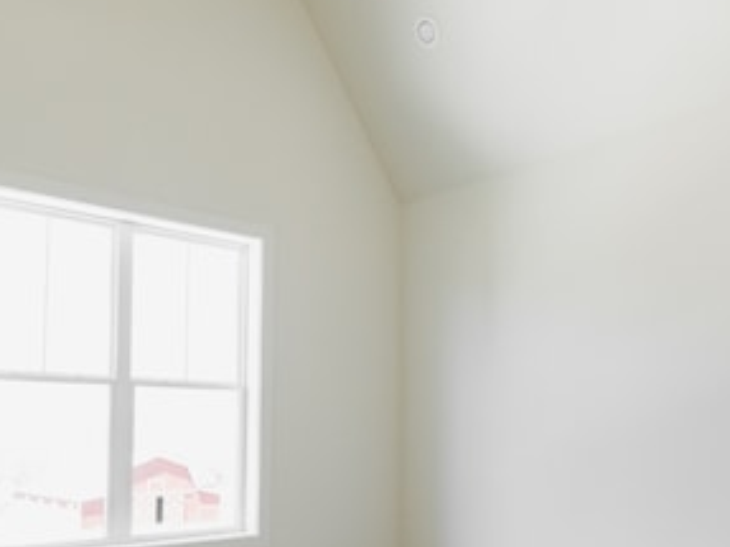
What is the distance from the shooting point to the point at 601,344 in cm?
392

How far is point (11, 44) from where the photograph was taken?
3.63 meters

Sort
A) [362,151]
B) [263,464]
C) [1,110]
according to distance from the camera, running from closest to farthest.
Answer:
[1,110] → [263,464] → [362,151]

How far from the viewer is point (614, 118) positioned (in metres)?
3.97

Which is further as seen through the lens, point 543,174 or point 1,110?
point 543,174

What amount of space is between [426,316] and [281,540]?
1627mm

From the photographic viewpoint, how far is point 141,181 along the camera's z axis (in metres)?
3.95

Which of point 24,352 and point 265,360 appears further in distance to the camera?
point 265,360

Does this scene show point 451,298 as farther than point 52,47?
Yes

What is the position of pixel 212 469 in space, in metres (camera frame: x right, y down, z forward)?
(-0.84, 1.08, 4.18)

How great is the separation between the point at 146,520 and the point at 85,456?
46 centimetres

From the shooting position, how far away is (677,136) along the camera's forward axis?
12.4 feet

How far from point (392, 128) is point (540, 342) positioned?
162 cm

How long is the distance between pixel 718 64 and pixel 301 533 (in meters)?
3.11

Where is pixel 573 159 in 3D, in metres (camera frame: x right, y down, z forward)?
(1.08, -0.57, 4.21)

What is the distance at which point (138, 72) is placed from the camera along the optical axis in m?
4.05

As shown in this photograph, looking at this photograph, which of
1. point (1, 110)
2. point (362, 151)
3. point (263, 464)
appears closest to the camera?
point (1, 110)

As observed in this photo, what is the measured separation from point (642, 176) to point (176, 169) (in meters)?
2.31

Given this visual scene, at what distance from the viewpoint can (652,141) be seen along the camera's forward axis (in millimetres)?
3879

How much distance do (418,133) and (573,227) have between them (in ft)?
3.79

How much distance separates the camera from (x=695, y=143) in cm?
371

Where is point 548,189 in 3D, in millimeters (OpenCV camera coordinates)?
(978, -428, 4312)

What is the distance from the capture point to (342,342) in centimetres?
471
